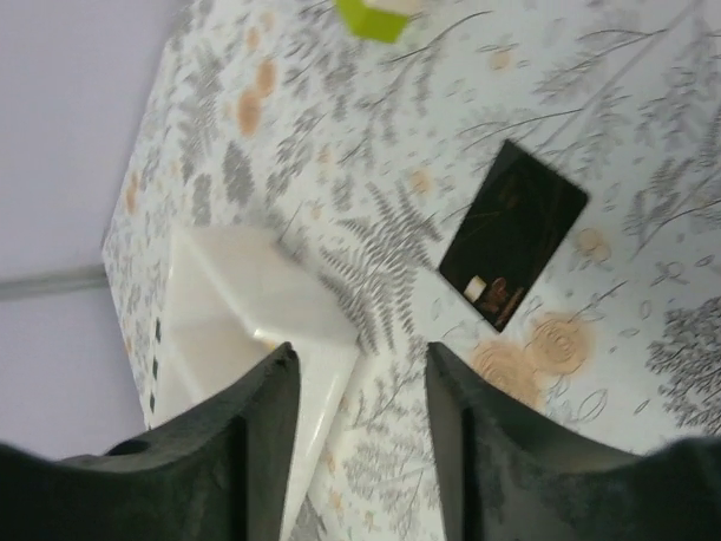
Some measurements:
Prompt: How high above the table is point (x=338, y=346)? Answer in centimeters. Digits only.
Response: 3.5

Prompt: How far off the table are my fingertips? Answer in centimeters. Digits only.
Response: 12.7

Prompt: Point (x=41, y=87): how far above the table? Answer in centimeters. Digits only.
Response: 11.3

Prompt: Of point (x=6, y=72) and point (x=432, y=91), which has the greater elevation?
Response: point (x=6, y=72)

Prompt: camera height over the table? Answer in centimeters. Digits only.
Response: 21.7

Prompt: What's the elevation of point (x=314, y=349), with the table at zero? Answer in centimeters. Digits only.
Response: 4.7

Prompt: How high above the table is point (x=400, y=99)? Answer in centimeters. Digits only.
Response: 0.0

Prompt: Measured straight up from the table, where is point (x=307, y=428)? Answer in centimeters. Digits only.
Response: 3.8

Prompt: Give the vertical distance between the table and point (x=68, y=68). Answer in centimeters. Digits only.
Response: 8.9

